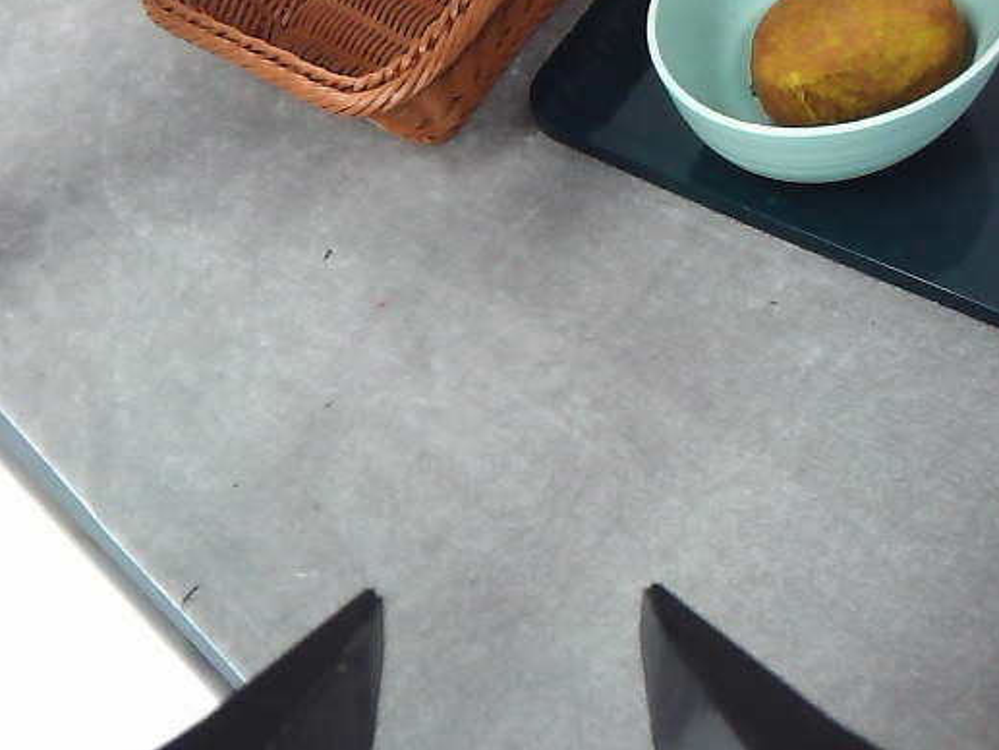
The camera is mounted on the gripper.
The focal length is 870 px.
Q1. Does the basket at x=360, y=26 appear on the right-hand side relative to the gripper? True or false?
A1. false

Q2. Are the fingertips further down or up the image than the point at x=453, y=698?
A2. up

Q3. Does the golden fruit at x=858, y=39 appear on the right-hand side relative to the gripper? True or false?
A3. true

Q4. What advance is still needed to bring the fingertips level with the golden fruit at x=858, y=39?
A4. 21.0 centimetres

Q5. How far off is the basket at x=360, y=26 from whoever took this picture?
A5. 44.3 centimetres

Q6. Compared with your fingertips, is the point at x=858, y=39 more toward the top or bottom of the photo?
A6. top

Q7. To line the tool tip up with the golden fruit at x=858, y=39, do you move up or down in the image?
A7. up

